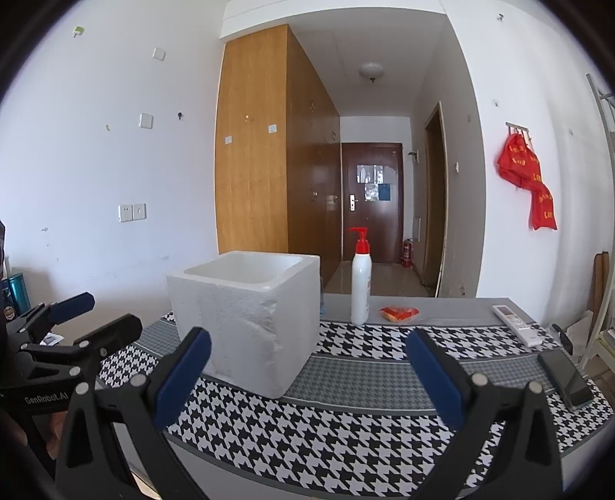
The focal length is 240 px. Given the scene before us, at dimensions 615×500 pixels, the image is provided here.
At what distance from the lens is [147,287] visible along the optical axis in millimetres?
1099

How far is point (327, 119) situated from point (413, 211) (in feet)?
6.63

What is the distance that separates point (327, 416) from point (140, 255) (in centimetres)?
125.6

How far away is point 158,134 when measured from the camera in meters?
1.03

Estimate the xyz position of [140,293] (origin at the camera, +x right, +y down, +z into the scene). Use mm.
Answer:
(-923, 175, 1054)

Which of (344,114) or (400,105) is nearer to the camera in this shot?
(400,105)

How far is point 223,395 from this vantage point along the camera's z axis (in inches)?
10.92

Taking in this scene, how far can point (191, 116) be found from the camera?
1251 millimetres

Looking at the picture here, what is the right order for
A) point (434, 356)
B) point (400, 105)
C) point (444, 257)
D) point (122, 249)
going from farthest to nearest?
point (400, 105), point (444, 257), point (122, 249), point (434, 356)

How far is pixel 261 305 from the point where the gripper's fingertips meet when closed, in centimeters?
12.1

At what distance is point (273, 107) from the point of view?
4.513 feet

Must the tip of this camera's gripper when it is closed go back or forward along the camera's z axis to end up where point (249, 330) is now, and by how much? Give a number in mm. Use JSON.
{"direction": "forward", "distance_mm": 125}

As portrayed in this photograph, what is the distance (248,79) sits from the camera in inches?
53.35

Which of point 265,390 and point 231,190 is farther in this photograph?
point 231,190

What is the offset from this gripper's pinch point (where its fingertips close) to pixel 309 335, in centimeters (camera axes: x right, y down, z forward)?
(0.2, 8.0, 23.2)

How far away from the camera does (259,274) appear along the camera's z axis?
0.42m

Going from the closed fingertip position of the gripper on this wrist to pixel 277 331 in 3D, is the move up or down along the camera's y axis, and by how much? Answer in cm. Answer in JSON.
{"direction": "down", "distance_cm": 4.1}

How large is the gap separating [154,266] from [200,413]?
119.5 centimetres

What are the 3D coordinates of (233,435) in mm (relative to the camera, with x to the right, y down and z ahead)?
(-86, 203, 210)

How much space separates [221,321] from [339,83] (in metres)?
3.12

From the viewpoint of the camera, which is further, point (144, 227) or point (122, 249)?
point (144, 227)

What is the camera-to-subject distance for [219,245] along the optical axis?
1746 mm

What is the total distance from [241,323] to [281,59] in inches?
73.09

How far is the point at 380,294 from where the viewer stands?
2583 mm

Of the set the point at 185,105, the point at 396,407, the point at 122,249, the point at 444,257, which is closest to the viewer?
the point at 396,407

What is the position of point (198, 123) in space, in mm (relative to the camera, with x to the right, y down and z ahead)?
(-775, -982, 1336)

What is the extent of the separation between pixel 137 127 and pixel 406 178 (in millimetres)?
3690
